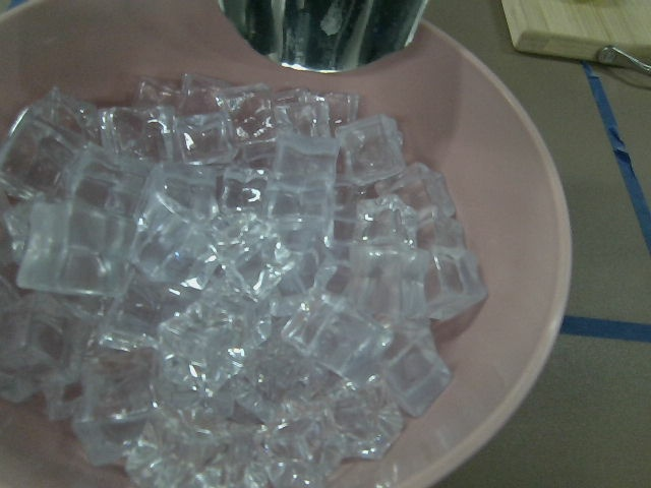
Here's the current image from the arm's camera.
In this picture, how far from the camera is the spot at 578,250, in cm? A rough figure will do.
27 centimetres, roughly.
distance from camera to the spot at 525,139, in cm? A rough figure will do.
About 17 centimetres.
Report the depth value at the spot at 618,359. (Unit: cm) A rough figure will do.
That's 24 centimetres.
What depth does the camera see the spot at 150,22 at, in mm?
That's 193 millimetres.
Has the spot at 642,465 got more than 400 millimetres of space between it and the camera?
no
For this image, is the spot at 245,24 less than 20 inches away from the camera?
yes
